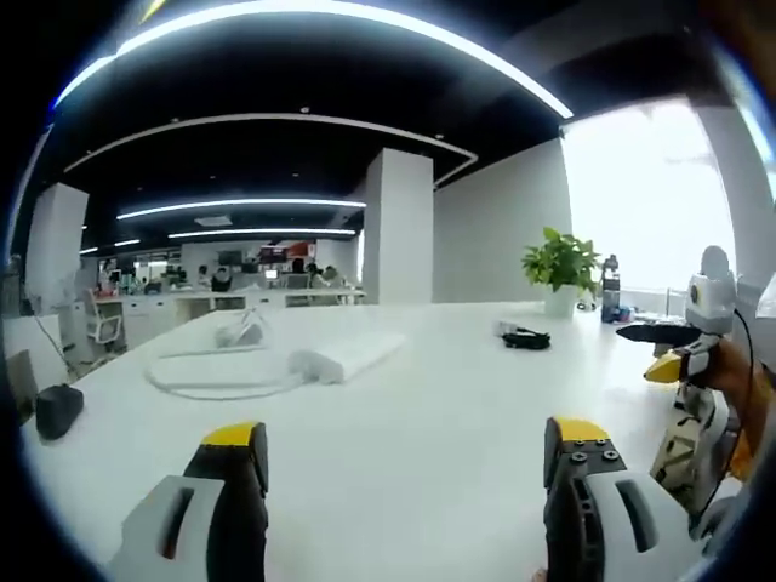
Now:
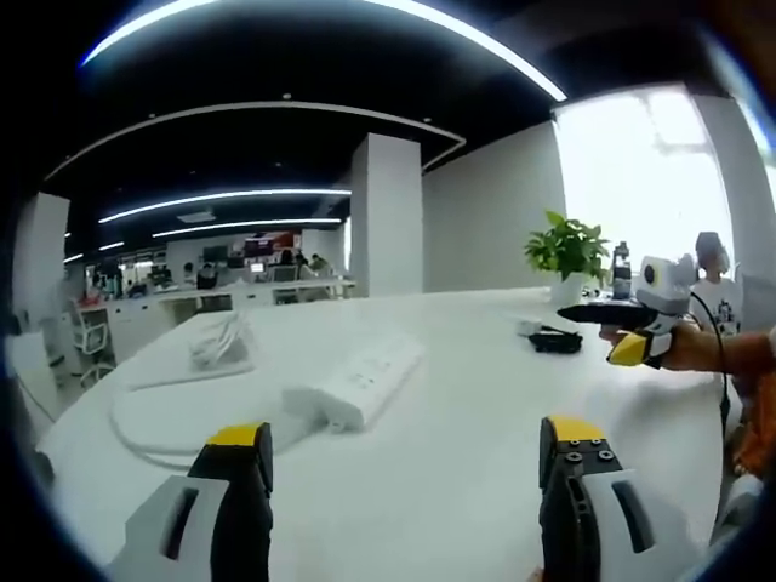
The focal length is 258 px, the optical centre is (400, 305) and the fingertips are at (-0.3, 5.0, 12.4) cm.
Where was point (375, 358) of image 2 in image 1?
[373, 351]
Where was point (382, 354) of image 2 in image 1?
[380, 348]
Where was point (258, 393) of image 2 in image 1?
[271, 366]
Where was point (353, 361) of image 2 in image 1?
[354, 352]
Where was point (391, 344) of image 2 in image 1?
[388, 340]
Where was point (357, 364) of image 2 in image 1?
[357, 355]
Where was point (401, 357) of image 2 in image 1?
[397, 351]
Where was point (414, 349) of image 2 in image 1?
[408, 345]
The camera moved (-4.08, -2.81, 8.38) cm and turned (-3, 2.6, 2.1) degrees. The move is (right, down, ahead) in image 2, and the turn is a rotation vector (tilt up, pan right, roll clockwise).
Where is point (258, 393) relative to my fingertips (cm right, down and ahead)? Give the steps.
In image 1: (271, 366)
Lens distortion: too large to triangulate
Depth by eye ≈ 25.6 cm
Right of the camera ≈ -16.5 cm
Down from the camera ≈ 10.2 cm
From the fingertips = (right, down, depth) - fingertips = (-16.5, 10.2, 25.6) - (-0.3, 5.0, 12.4) = (-16.2, 5.2, 13.2) cm
Between the fingers? no
